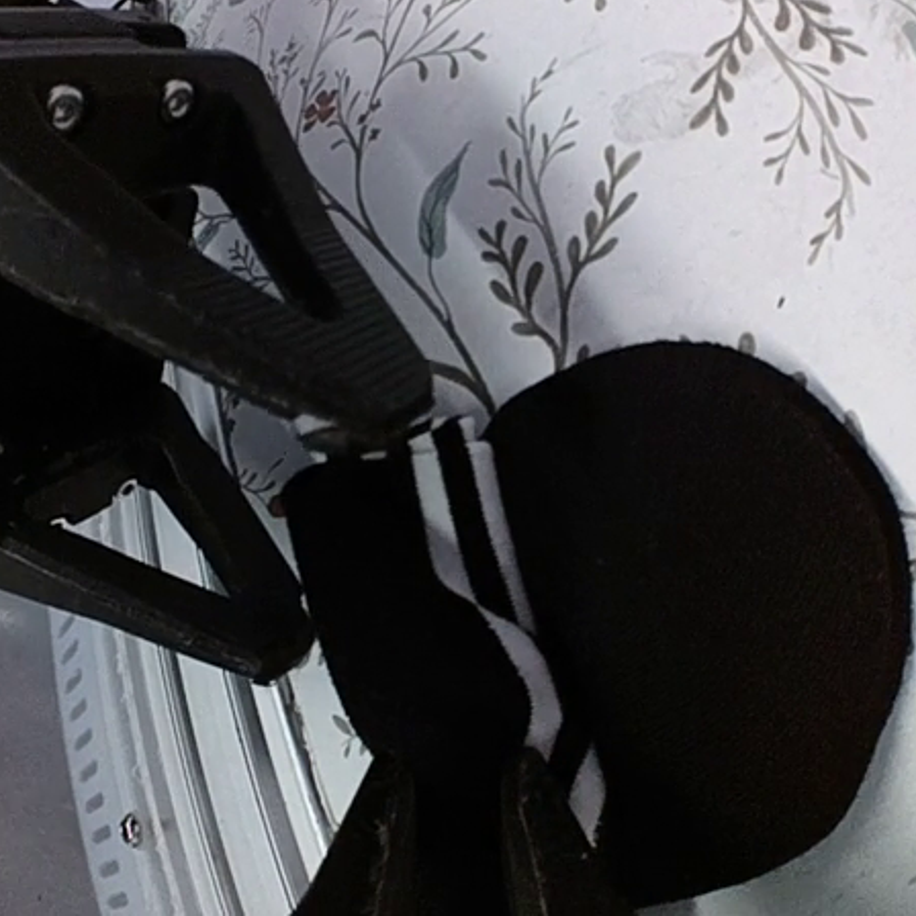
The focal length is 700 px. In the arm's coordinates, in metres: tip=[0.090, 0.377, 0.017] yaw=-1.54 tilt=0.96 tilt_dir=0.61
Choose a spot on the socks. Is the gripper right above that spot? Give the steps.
Socks: at (694, 587)
Going straight down, the gripper lands at: (460, 776)
Offset right in the image ≈ 0.033 m
Offset up in the image ≈ 0.026 m
Image right, in the arm's axes = (cos(yaw), sin(yaw)) = (cos(-1.54), sin(-1.54)) = (0.031, -1.000)
Image up, in the arm's axes = (-sin(yaw), cos(yaw)) = (1.000, 0.031)
Move = offset right × image right + offset up × image up = 0.033 × (0.031, -1.000) + 0.026 × (1.000, 0.031) = (0.027, -0.032) m
Target = tip + move = (0.090, 0.377) + (0.027, -0.032) = (0.117, 0.345) m
Distance to move = √(0.027² + (-0.032)²) = 0.042 m
Lined up (within 0.02 m)? 0.042 ≥ 0.02, so no
